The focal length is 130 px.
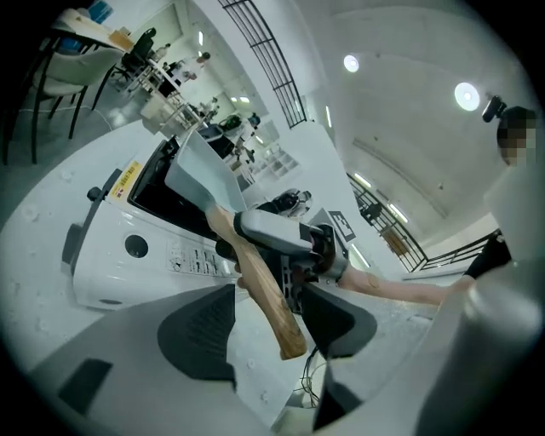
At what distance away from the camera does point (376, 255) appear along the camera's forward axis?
327.0cm

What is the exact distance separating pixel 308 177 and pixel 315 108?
16.520 feet

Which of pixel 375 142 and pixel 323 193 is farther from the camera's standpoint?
pixel 375 142

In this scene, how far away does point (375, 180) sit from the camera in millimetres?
5486

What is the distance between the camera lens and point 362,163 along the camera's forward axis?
5.67 metres

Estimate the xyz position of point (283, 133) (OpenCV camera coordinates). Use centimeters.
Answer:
(39.6, -312.1, 414.6)

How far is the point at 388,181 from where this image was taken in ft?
15.60

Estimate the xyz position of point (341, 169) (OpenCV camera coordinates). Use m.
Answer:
(1.631, -1.196, 2.730)

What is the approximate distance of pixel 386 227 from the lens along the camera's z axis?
3135mm

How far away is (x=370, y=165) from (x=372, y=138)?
145.9 centimetres

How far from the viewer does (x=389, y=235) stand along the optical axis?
3.03m

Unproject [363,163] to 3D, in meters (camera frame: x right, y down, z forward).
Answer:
(4.753, -2.950, 5.607)

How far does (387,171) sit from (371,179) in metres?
1.15

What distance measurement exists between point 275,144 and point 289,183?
1549mm

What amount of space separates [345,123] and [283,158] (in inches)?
173.88

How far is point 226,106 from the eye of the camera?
6024mm

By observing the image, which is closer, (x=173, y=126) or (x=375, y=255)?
(x=173, y=126)

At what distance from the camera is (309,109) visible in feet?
17.25

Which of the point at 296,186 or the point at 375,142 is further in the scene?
the point at 375,142

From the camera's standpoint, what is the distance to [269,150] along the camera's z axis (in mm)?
3676

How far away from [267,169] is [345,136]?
5.04m
